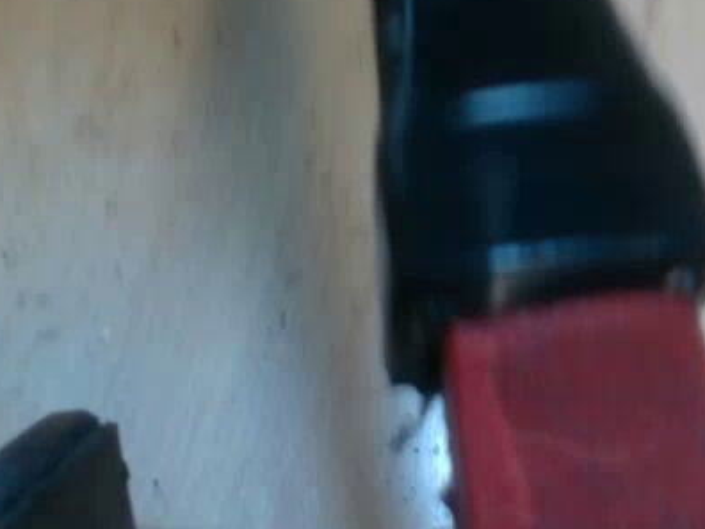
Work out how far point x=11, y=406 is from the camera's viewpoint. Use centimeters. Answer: It's about 25.2 cm away.
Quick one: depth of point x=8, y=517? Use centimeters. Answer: Approximately 9.5 cm.
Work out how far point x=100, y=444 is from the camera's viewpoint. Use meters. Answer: The camera is 0.113 m from point x=100, y=444.
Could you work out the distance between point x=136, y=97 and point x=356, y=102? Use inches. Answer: I get 2.2 in.
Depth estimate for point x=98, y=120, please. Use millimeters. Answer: 275 mm from the camera.
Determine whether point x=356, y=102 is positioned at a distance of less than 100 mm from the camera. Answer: Nope
